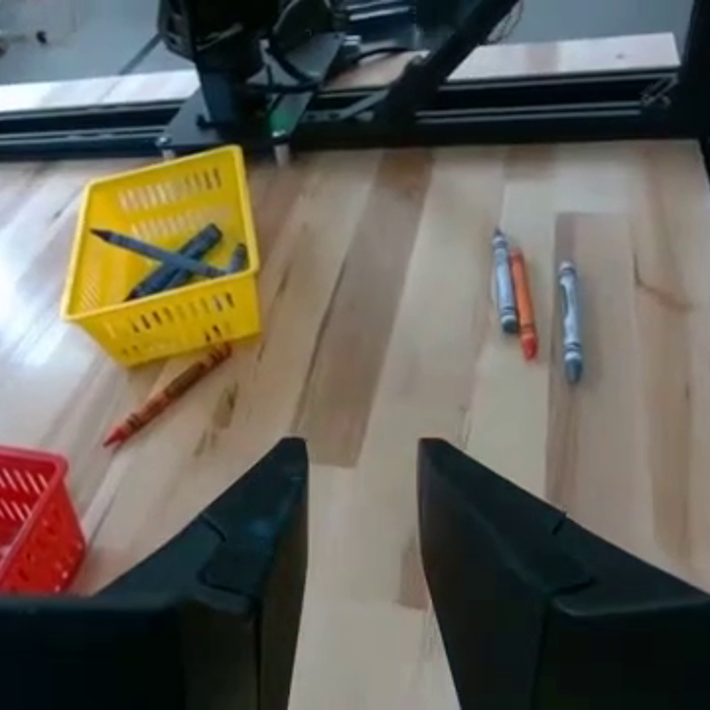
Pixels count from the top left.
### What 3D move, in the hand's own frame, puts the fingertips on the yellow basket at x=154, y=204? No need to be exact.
Relative to the jaws and in their own frame, the yellow basket is 12 cm to the left, 0 cm up and 38 cm forward.

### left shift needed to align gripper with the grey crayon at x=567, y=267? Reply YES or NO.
NO

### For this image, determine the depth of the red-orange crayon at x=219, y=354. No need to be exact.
The z-distance from the camera to the red-orange crayon at x=219, y=354 is 38 cm.

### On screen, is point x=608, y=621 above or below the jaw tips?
In the 2D image, point x=608, y=621 is below the jaw tips.

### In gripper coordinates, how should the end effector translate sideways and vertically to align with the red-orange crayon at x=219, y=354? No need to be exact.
To center the red-orange crayon at x=219, y=354 on the tool axis, the gripper moves 7 cm to the left and 7 cm down.

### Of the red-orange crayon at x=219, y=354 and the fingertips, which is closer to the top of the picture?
The red-orange crayon at x=219, y=354 is nearer the top of the picture than the fingertips.

